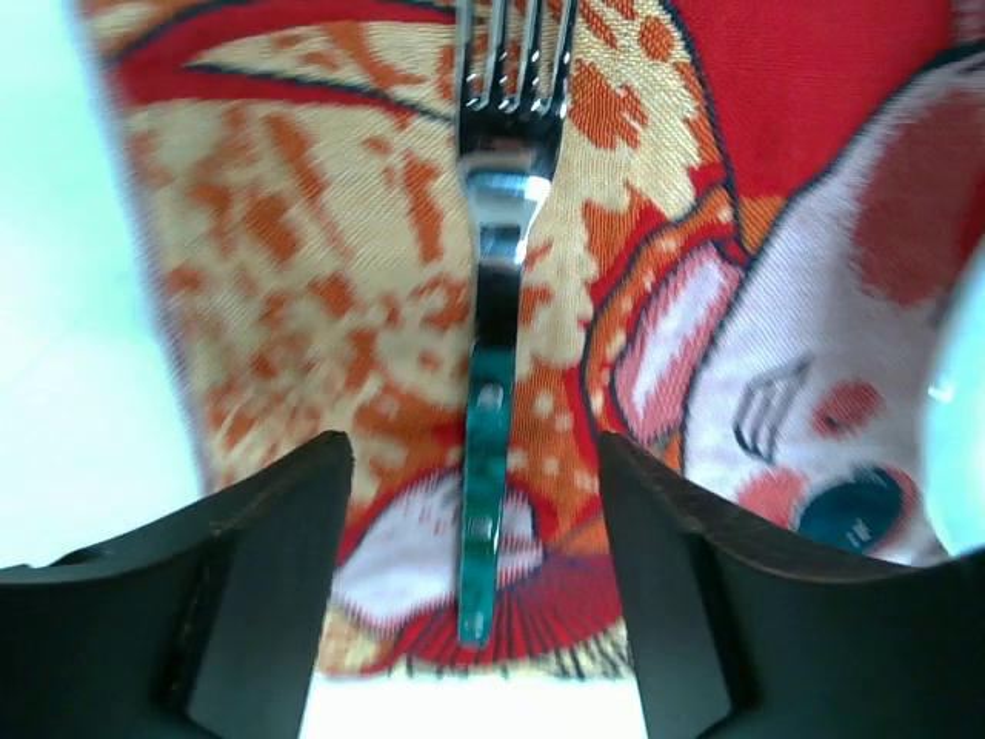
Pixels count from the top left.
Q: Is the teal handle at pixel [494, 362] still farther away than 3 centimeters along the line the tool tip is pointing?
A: No.
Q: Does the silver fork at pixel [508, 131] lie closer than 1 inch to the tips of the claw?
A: No.
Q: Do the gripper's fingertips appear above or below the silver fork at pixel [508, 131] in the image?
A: Below.
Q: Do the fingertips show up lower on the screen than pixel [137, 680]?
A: No.
